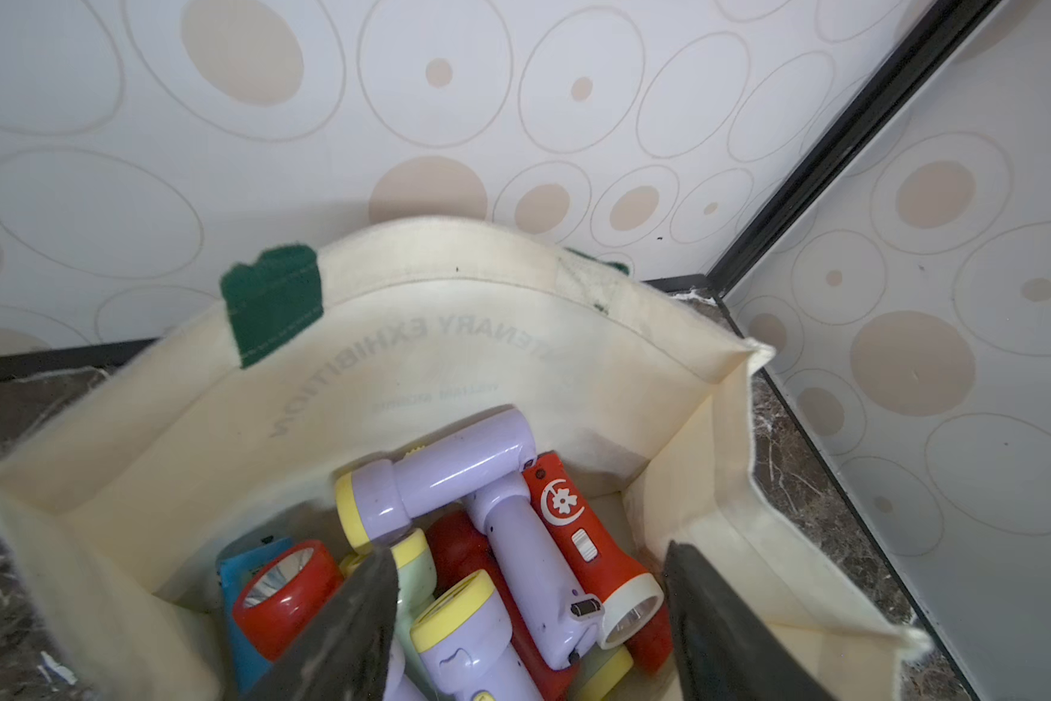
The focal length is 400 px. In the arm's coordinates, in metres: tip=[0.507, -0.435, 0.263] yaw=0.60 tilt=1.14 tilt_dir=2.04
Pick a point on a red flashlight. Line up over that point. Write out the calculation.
Red flashlight: pixel (297, 582)
Going straight down, the gripper lands at: (458, 619)
Error right in the image ≈ -0.077 m
Error up in the image ≈ 0.014 m
Image right, in the arm's axes = (cos(yaw), sin(yaw)) = (cos(0.60), sin(0.60)) = (0.825, 0.565)
Image up, in the arm's axes = (-sin(yaw), cos(yaw)) = (-0.565, 0.825)
Move = error right × image right + error up × image up = -0.077 × (0.825, 0.565) + 0.014 × (-0.565, 0.825) = (-0.071, -0.032) m
Goal = tip + move = (0.507, -0.435) + (-0.071, -0.032) = (0.436, -0.467) m
Distance to move = √((-0.071)² + (-0.032)²) = 0.078 m
Lined up to begin with (within 0.02 m)? 0.078 ≥ 0.02, so no
